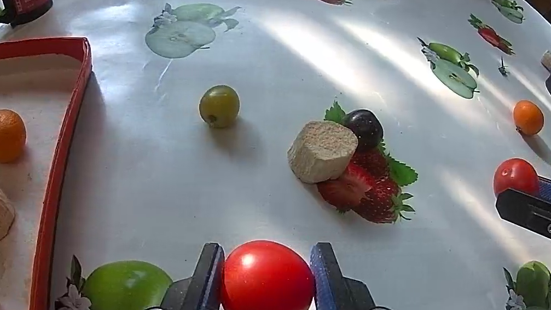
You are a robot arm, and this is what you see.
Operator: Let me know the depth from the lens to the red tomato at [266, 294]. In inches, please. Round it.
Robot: 4 inches from the camera.
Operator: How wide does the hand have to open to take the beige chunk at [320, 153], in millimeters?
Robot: 33 millimeters wide.
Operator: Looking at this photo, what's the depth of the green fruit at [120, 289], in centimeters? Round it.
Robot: The camera is 15 centimeters from the green fruit at [120, 289].
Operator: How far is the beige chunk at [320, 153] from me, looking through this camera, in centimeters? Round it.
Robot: The depth is 18 centimeters.
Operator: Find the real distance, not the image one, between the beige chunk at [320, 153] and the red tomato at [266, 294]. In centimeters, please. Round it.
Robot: Just about 10 centimeters.
